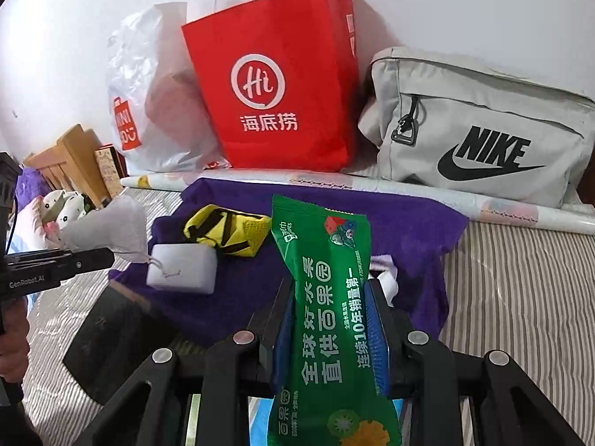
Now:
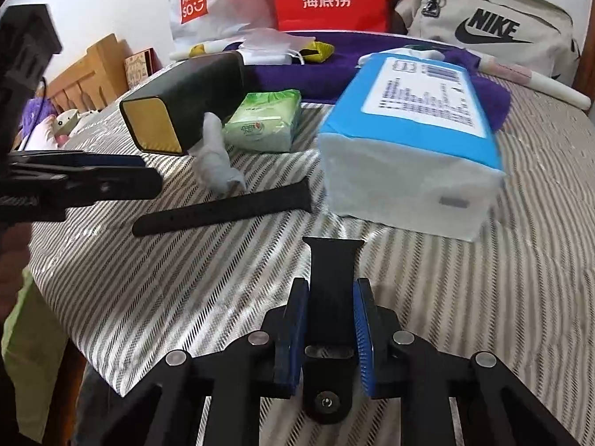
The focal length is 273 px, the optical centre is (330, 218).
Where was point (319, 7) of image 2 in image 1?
[262, 130]
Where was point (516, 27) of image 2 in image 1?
[525, 148]
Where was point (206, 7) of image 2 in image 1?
[138, 137]
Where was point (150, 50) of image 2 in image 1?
[114, 149]
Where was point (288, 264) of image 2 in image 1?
out of view
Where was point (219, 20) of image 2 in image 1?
[155, 151]
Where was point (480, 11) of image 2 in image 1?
[475, 130]
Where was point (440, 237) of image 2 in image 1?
out of view
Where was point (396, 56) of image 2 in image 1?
hidden
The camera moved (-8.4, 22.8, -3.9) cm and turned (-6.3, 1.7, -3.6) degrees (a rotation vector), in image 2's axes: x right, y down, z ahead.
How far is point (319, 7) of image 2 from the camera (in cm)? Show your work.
In image 1: (262, 130)
Lens distortion: too large to triangulate
Depth ≈ 41.2 cm
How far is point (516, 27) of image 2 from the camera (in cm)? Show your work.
In image 1: (525, 148)
Lens distortion: too large to triangulate
Depth ≈ 29.6 cm
